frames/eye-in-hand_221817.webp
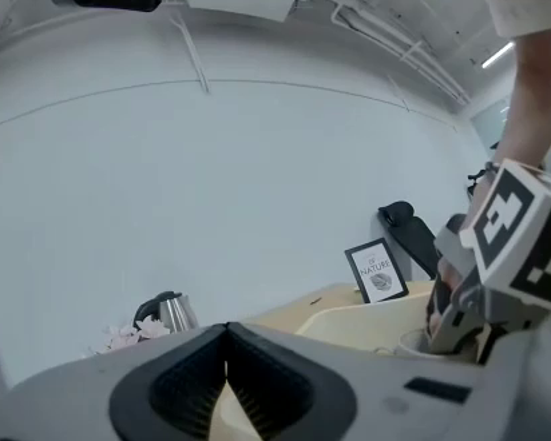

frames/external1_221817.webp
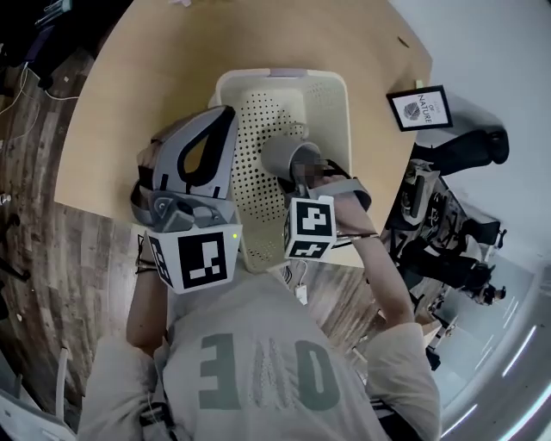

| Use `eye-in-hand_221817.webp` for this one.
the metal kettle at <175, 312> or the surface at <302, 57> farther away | The surface at <302, 57> |
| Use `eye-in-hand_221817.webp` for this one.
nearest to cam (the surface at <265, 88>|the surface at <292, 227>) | The surface at <292, 227> |
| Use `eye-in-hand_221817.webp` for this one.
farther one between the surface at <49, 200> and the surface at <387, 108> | The surface at <387, 108> |
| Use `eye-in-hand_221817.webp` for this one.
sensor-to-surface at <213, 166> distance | 908 mm |
